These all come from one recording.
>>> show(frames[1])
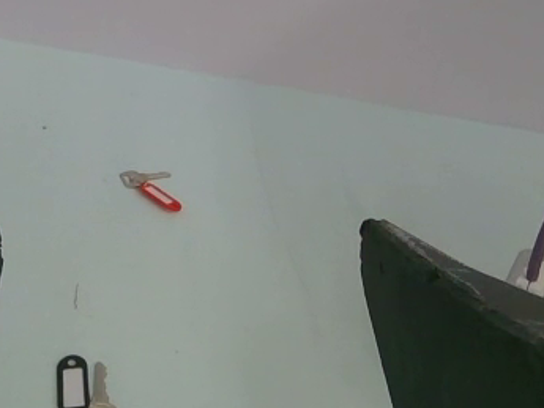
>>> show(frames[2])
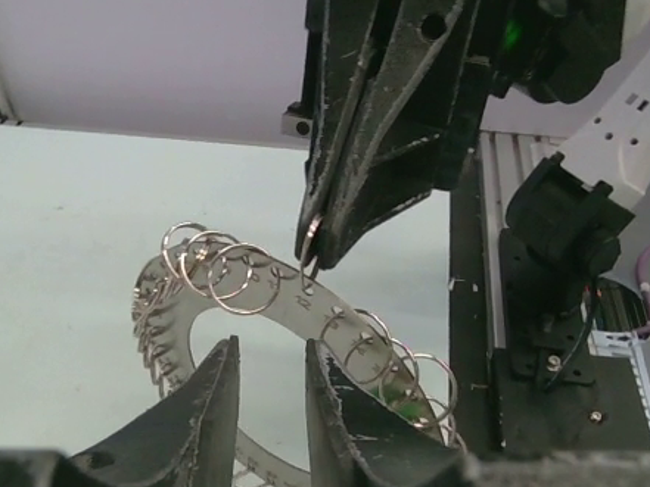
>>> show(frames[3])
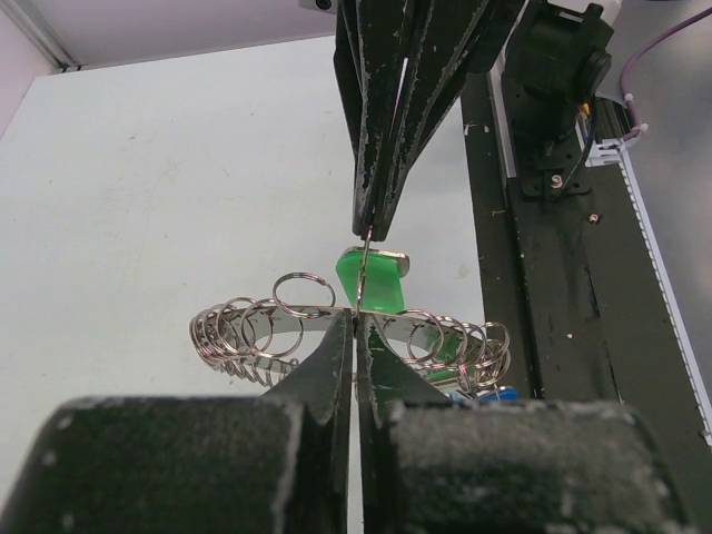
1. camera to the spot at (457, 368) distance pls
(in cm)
Roughly 20.7cm from the viewpoint.
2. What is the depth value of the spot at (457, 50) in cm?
It's roughly 12.3cm from the lens.
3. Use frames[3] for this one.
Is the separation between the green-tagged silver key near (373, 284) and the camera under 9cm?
No.
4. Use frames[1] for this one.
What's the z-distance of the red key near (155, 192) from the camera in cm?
Roughly 59.0cm from the viewpoint.
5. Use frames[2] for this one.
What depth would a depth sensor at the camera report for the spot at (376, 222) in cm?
Around 20.7cm.
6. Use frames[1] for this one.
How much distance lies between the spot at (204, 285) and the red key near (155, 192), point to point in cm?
About 11.2cm apart.
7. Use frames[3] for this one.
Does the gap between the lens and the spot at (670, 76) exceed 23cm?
Yes.
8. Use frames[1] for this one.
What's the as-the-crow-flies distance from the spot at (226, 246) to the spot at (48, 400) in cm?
Around 21.9cm, point to point.
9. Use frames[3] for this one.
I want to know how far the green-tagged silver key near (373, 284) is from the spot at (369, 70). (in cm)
Roughly 7.8cm in a straight line.
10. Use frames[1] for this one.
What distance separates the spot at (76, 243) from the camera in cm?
52.2cm from the camera.
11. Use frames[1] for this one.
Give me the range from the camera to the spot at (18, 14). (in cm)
It's 70.1cm away.
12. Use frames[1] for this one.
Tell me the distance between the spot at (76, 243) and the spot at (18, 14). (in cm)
~34.7cm
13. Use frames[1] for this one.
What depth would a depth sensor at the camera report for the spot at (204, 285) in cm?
I'd say 53.5cm.
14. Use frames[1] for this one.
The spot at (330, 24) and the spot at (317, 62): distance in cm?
roughly 5.4cm
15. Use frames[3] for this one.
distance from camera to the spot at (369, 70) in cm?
Approximately 12.3cm.
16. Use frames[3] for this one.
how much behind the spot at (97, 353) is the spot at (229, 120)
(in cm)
14.8cm behind.
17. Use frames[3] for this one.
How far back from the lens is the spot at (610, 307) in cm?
39.0cm, roughly.
